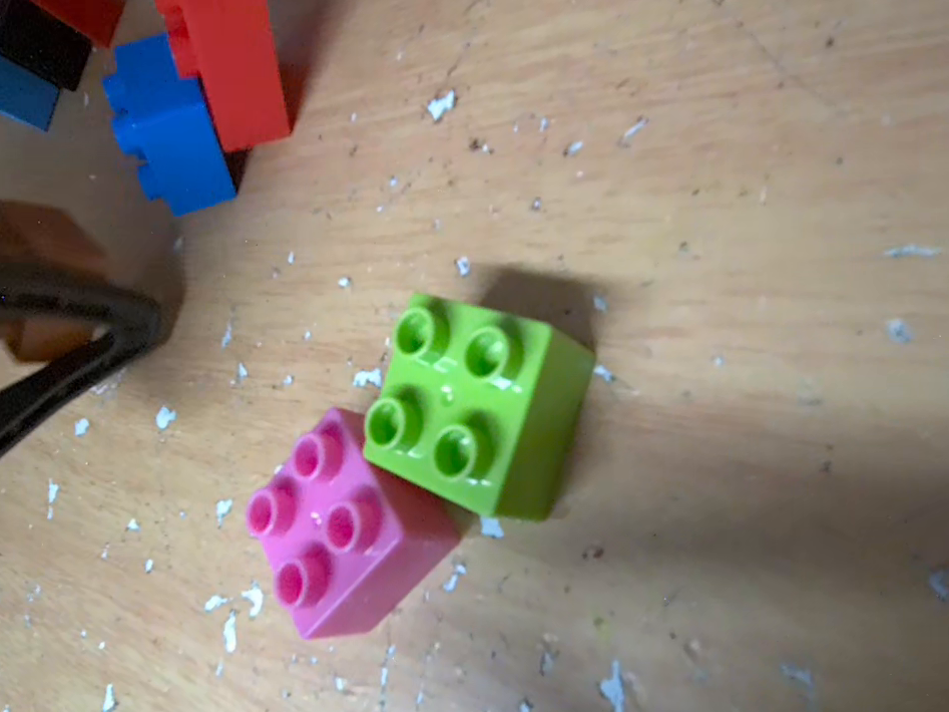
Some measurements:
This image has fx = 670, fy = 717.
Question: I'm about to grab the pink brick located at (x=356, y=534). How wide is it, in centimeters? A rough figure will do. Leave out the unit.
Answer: 3

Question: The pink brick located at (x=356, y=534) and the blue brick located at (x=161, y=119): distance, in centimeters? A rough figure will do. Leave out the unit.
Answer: 12

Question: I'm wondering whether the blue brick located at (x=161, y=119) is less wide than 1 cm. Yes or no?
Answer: no

